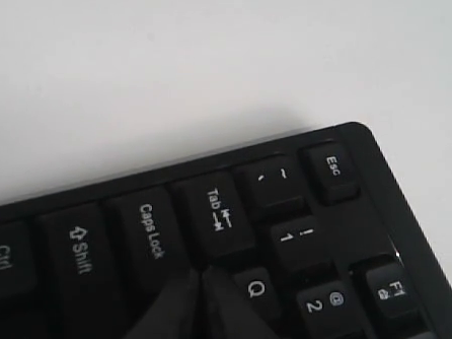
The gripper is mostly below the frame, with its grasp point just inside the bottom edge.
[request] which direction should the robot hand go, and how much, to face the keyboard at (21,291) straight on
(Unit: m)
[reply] left by 0.04 metres and up by 0.01 metres
